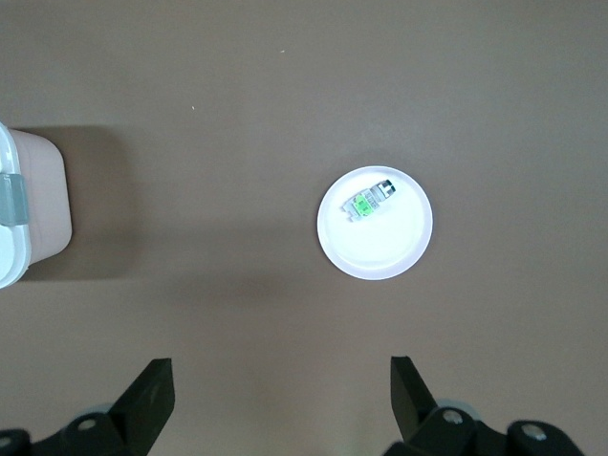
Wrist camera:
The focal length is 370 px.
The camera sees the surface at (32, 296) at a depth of 646 mm.
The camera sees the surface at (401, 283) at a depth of 620 mm.
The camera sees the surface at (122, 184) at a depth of 613 mm.
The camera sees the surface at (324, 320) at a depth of 633 mm.
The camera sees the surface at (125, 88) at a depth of 592 mm.
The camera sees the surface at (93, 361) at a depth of 659 mm.
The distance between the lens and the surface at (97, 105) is 597 mm.
